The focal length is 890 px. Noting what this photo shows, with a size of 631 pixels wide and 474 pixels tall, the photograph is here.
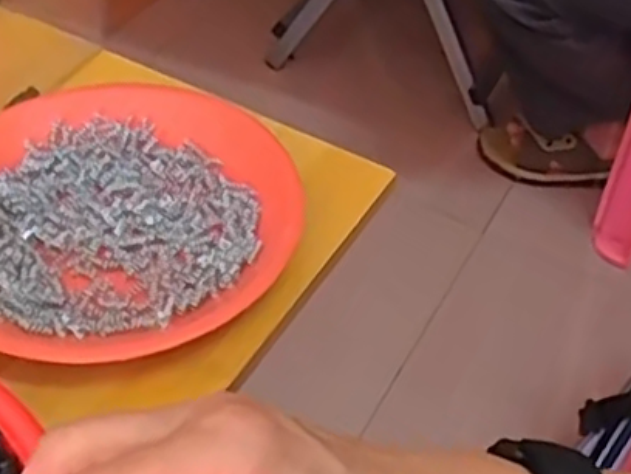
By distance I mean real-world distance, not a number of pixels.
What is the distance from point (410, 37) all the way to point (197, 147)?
3.323 ft

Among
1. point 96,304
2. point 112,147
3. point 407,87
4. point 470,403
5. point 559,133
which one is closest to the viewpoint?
point 96,304

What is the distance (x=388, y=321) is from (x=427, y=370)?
81 mm

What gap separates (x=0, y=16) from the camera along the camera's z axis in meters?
0.625

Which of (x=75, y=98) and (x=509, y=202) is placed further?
(x=509, y=202)

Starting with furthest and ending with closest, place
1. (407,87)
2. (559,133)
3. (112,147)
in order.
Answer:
(407,87), (559,133), (112,147)

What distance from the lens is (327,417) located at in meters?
1.078

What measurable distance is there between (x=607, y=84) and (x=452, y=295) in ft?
1.098

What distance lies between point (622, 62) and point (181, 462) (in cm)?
91.3

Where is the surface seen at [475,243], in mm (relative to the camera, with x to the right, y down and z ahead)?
(219, 10, 1215)

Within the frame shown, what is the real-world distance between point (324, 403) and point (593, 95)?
0.503m

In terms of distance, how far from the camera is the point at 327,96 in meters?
1.459

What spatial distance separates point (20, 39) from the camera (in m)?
0.598

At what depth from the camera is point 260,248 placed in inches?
18.28

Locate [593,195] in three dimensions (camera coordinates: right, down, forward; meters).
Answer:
(0.391, -0.058, 1.246)

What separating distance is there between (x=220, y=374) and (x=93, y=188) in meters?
0.136

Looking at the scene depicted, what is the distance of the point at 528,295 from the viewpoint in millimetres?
1204

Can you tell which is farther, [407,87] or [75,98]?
[407,87]

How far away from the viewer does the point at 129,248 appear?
0.470m

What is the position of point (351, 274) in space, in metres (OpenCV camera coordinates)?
(0.047, 0.049, 1.161)

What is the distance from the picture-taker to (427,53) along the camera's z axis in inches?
57.32

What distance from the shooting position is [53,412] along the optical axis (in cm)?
42.1

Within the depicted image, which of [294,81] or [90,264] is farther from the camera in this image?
[294,81]
